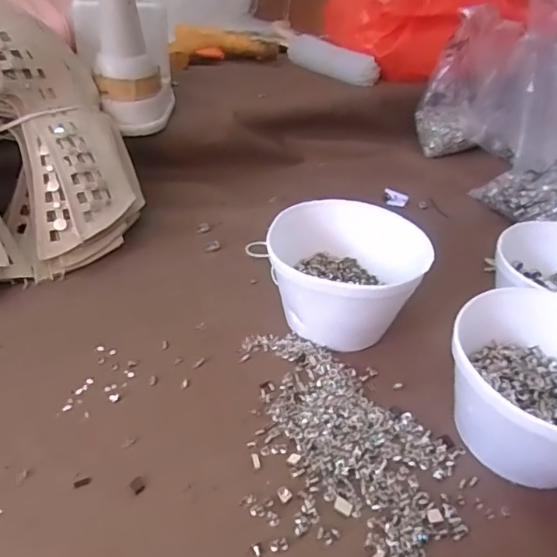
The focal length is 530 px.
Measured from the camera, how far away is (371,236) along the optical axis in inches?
18.27

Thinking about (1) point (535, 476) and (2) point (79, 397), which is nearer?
(1) point (535, 476)

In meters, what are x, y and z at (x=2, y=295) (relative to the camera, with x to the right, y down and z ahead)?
(-0.235, 0.014, 0.452)

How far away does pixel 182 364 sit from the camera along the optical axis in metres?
0.41

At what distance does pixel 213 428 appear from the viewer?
1.188 ft

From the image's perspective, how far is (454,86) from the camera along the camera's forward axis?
76.3cm

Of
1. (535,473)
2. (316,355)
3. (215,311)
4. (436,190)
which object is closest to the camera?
(535,473)

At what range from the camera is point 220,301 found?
0.47 meters

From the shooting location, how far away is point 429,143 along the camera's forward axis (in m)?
0.76

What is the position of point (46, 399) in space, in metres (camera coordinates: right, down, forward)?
(-0.163, 0.085, 0.372)

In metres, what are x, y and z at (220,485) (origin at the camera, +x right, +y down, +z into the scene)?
(-0.036, 0.129, 0.330)

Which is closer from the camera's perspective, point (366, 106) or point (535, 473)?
point (535, 473)

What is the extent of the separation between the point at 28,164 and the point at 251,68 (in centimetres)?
41.6

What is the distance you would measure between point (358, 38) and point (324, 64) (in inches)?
2.46

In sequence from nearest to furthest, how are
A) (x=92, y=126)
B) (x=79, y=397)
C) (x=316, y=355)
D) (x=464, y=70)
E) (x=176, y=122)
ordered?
(x=79, y=397) → (x=316, y=355) → (x=92, y=126) → (x=176, y=122) → (x=464, y=70)

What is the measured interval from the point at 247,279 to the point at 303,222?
79 millimetres

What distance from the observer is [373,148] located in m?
0.73

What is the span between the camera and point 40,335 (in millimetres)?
420

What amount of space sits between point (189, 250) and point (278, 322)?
13.2cm

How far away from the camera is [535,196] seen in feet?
1.98

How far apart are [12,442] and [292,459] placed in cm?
18.2

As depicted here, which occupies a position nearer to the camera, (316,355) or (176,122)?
(316,355)

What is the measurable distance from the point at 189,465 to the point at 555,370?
0.27 m
